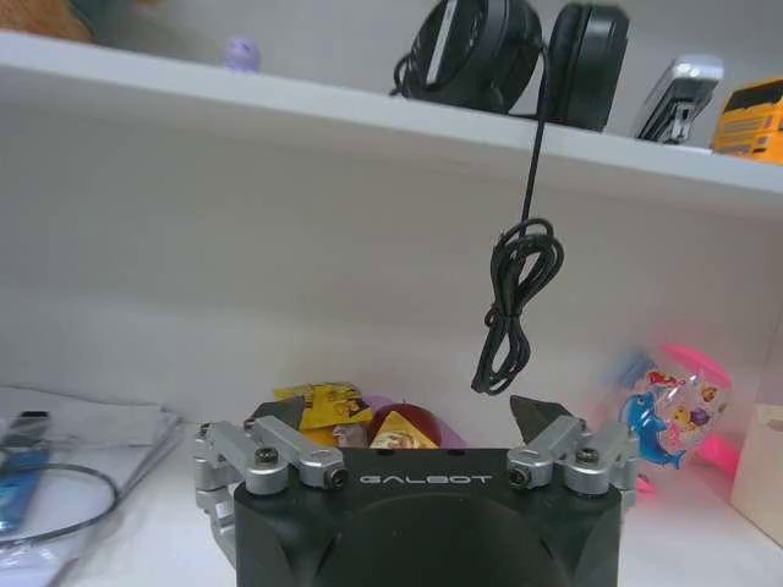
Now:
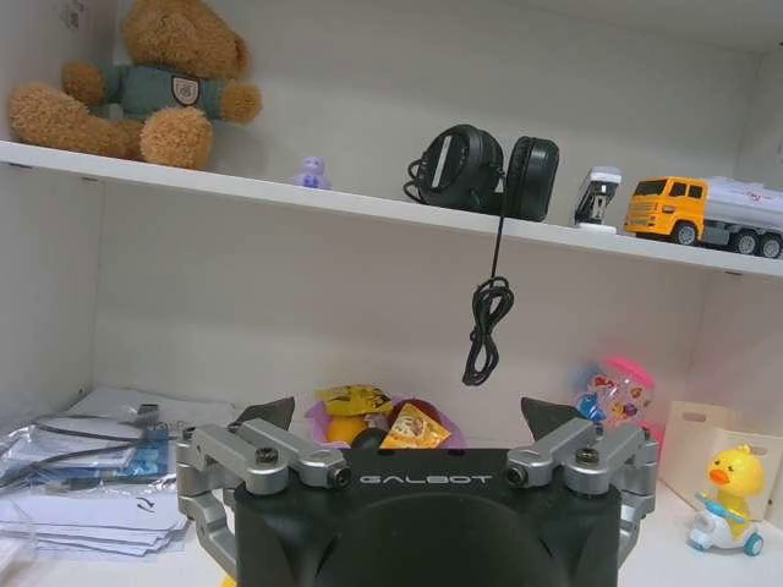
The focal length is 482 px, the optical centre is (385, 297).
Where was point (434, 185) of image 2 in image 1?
[430, 80]
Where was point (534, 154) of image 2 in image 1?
[591, 27]
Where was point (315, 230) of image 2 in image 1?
[267, 171]
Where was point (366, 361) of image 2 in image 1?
[341, 350]
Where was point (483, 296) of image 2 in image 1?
[511, 252]
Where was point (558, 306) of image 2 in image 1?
[598, 276]
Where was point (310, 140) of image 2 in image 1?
[258, 42]
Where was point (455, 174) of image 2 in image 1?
[463, 59]
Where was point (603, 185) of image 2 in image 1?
[693, 85]
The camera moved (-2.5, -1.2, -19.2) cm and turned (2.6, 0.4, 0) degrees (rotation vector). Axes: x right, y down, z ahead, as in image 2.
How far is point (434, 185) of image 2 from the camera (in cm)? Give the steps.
Match in image 1: (430, 80)
Lens distortion: small
Without the rotation = (430, 80) rotated by (-2.6, -0.4, 0) degrees = (426, 106)
Shift in y = 106 - 185 = -79 px
Pixels from centre = 106 - 297 = -191 px
Depth = (focal length * move down - pixels from centre * move ahead) / shift = (482 * (-1.2) - (-191) * (-19.2)) / (-79) = (-578.4 - 3667.2) / (-79) = -4245.6 / (-79) = 53.7 cm
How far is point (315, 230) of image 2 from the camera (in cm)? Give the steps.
Match in image 1: (267, 171)
Lens distortion: small
Without the rotation = (267, 171) rotated by (-2.6, -0.4, 0) degrees = (265, 194)
Shift in x = 265 - 315 = -50 px
Pixels from centre = 265 - 385 = -120 px
Depth = (focal length * move right - pixels from centre * move ahead) / shift = (482 * (-2.5) - (-120) * (-19.2)) / (-50) = (-1205 - 2304) / (-50) = -3509 / (-50) = 70.2 cm
